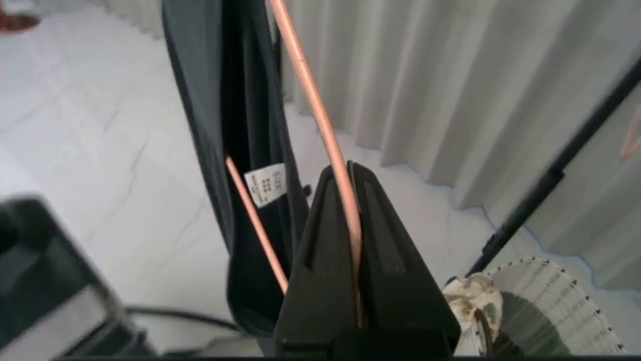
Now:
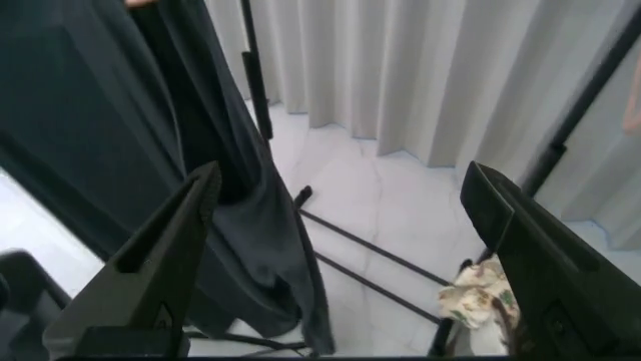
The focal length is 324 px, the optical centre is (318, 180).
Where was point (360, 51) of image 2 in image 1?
[376, 62]
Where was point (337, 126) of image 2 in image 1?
[343, 133]
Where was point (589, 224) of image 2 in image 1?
[576, 259]
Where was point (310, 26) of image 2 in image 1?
[332, 31]
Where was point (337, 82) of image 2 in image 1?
[350, 89]
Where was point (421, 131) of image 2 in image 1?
[425, 148]
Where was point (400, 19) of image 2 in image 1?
[419, 36]
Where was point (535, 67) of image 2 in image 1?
[543, 100]
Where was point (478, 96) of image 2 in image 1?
[485, 121]
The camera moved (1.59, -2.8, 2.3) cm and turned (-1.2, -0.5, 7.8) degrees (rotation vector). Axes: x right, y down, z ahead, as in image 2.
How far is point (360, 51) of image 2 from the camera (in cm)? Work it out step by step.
Match in image 1: (376, 62)
Lens distortion: small
With the camera's turn undone = (376, 62) rotated by (1.2, 0.5, -7.8) degrees = (362, 47)
Disparity in y = 47 - 51 = -4 px, too small to triangulate
Estimated depth ≈ 134.2 cm
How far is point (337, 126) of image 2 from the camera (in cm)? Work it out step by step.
Match in image 1: (343, 133)
Lens distortion: small
With the camera's turn undone = (343, 133) rotated by (1.2, 0.5, -7.8) degrees = (339, 123)
Disparity in y = 123 - 126 = -3 px, too small to triangulate
Estimated depth ≈ 176.2 cm
